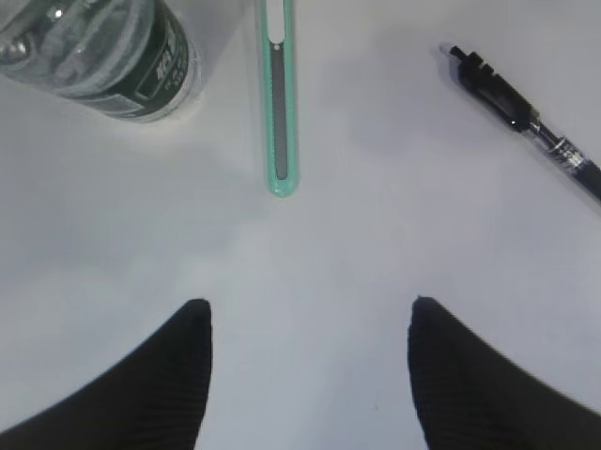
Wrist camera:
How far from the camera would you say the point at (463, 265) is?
10.0 inches.

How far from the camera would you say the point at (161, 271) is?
10.2 inches.

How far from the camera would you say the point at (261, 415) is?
10.2 inches.

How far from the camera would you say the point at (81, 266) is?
10.2 inches.

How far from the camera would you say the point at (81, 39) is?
5.5 inches.

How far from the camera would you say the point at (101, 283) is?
10.2 inches.

